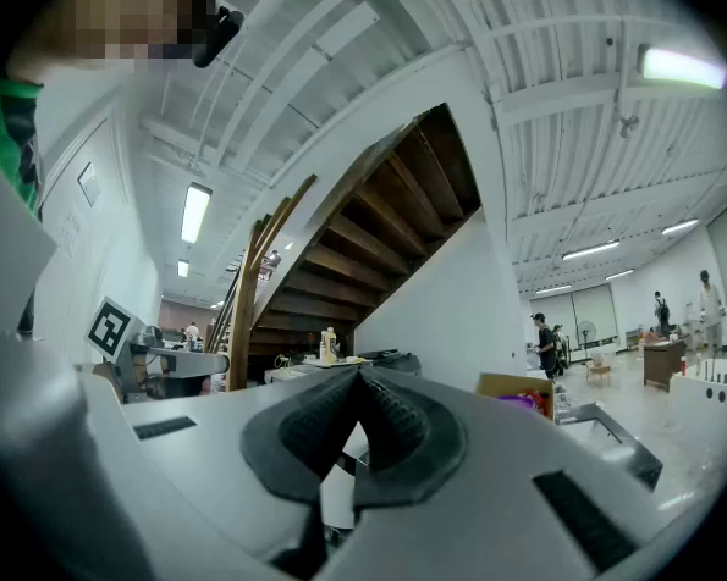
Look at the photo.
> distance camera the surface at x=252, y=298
~157.7 cm
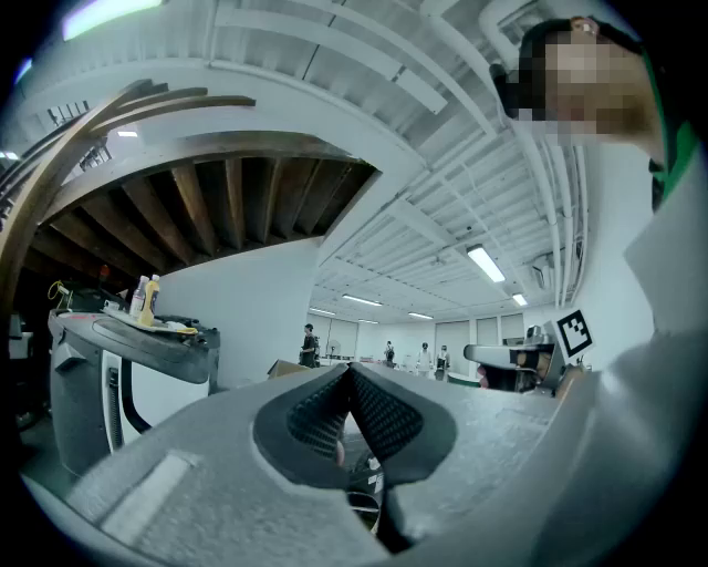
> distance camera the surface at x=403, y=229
~208.4 cm
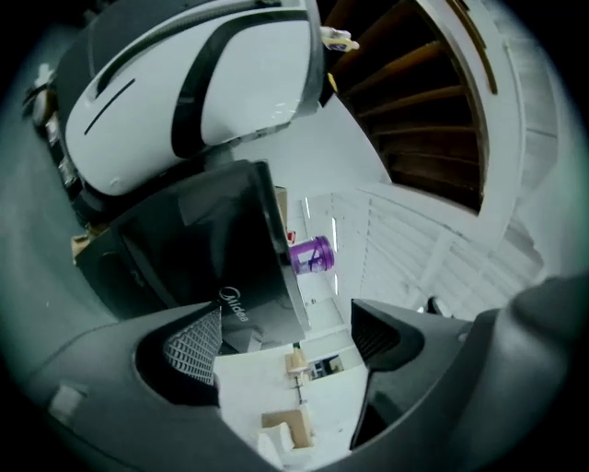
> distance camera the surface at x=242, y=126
~34.9 cm
